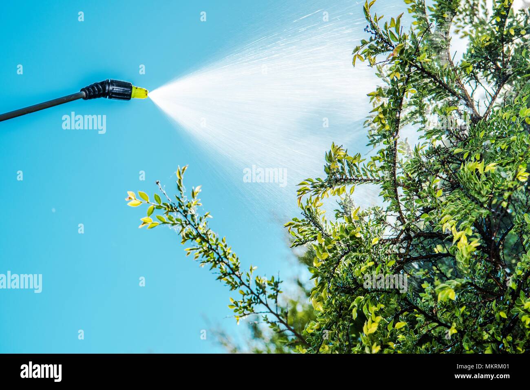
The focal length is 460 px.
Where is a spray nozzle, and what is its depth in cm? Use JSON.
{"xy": [114, 90], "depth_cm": 87.1}
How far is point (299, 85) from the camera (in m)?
1.238
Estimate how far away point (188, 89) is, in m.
1.187
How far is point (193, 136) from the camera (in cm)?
119.3
